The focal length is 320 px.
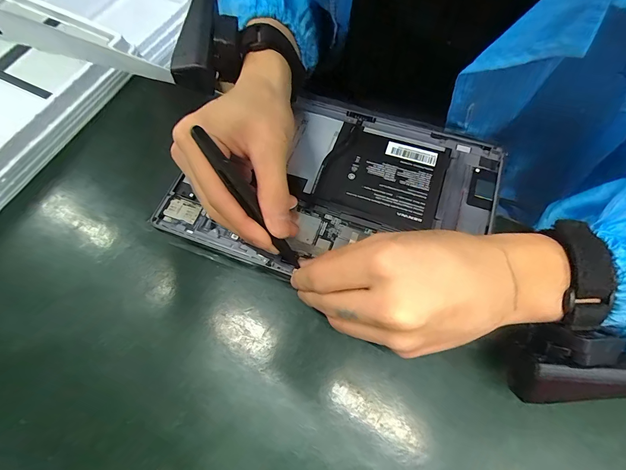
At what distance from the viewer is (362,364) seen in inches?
9.37

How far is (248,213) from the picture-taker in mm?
205

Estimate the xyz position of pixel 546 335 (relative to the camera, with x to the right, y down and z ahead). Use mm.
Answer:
(140, 60, 191)

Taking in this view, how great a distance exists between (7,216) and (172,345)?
8.36 inches

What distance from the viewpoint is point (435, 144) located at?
287 millimetres

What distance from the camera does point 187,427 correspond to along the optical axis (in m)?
0.23

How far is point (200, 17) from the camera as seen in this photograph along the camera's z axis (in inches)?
9.55

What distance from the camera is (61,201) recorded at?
299 millimetres

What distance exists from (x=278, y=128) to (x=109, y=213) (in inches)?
7.72

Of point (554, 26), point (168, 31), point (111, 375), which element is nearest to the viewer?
point (554, 26)

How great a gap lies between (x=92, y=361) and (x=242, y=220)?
171mm

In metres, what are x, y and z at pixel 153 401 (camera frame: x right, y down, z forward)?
(-0.117, 0.122, 0.234)

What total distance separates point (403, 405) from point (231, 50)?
28.8cm

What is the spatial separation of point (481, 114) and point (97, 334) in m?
0.35

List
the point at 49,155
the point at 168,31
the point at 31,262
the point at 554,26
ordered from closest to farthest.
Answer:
the point at 554,26 < the point at 31,262 < the point at 49,155 < the point at 168,31

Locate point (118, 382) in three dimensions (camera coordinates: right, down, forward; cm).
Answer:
(-14.6, 11.1, 24.0)

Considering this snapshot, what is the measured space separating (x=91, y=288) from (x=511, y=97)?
360 millimetres

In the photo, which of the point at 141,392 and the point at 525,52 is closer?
the point at 525,52

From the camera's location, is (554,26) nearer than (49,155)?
Yes

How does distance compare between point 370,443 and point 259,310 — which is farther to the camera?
point 259,310

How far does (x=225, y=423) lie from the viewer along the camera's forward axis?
0.23m

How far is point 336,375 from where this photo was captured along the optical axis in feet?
0.77

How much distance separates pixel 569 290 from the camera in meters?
0.18
